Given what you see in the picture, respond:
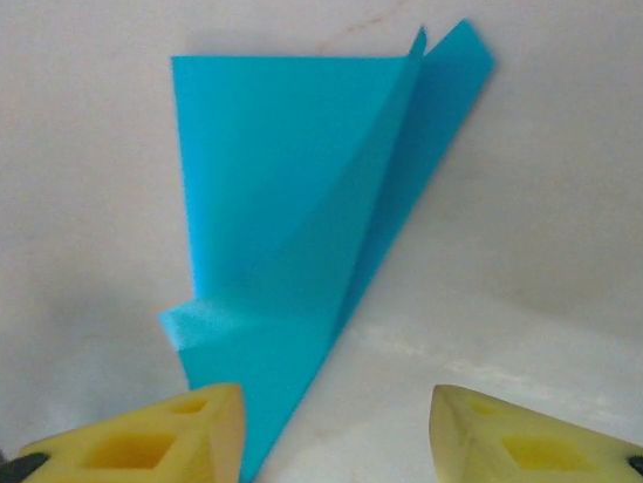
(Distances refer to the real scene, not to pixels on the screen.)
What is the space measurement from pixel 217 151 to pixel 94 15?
2.44 inches

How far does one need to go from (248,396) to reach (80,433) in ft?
0.308

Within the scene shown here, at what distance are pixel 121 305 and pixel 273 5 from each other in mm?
129

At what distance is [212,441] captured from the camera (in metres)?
0.074

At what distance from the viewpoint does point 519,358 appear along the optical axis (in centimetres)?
11.4

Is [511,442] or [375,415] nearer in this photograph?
[511,442]

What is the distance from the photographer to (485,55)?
98mm

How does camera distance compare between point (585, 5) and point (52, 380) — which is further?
point (52, 380)

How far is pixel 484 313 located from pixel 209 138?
0.304 ft

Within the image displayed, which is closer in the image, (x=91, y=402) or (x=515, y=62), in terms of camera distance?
(x=515, y=62)

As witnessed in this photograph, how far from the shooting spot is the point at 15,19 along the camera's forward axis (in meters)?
0.166

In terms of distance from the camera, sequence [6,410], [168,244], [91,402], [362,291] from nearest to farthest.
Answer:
[362,291] → [168,244] → [91,402] → [6,410]

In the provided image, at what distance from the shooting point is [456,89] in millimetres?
102

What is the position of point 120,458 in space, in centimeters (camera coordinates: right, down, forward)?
(-3.2, 3.4, 7.3)

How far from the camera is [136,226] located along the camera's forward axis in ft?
0.550

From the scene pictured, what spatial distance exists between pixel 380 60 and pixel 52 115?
13.1cm

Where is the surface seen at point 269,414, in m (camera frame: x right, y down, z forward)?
(-0.018, 0.060, 0.159)

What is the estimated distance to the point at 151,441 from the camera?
0.073m

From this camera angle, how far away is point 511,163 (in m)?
0.102

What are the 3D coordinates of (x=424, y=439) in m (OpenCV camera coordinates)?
(0.030, 0.058, 0.134)

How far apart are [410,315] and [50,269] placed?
0.535 feet

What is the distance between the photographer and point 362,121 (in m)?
0.114

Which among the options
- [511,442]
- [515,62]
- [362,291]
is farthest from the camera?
[362,291]
